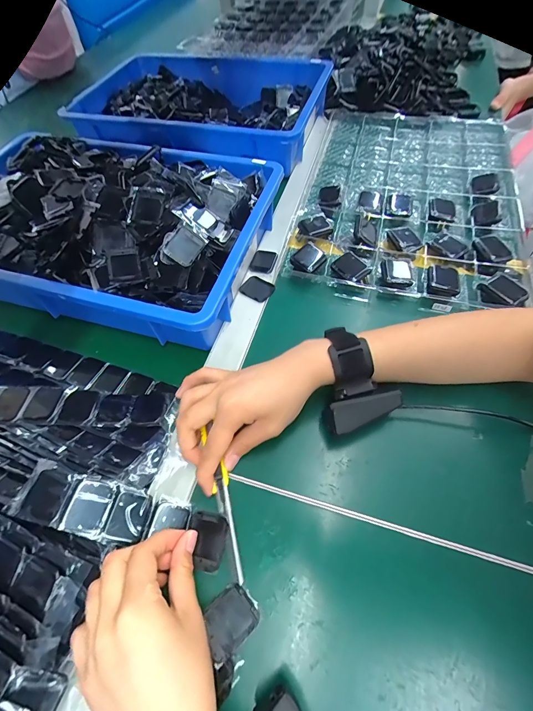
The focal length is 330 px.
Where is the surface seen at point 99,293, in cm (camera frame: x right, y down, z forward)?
(-17.2, -6.4, 33.5)

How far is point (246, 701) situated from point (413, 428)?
0.24m

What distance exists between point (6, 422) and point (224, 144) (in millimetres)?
504

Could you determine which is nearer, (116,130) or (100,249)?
(100,249)

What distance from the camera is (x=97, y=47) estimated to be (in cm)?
99.6

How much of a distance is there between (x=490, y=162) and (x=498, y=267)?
0.918 feet

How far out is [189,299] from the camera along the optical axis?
349 mm

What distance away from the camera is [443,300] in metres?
0.37

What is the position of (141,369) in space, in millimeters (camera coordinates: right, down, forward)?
(-154, 17, 399)

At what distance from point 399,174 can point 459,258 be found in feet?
0.73

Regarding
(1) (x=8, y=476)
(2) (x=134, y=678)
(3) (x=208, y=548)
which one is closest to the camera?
(2) (x=134, y=678)

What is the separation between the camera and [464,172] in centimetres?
52.1

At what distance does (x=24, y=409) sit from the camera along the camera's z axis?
0.32 metres

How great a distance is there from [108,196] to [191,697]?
432mm

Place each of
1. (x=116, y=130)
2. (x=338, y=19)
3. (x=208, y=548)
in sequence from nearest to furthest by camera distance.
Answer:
(x=208, y=548) → (x=116, y=130) → (x=338, y=19)

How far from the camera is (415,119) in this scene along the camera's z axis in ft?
2.06

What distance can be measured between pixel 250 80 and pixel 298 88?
4.59 inches

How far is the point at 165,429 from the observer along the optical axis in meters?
0.33

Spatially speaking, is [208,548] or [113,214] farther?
[113,214]

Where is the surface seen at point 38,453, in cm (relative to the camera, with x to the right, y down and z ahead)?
(-20.8, 8.9, 29.8)

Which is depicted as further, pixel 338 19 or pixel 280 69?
pixel 338 19

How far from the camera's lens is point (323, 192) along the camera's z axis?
51.6cm

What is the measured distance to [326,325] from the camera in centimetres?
43.5
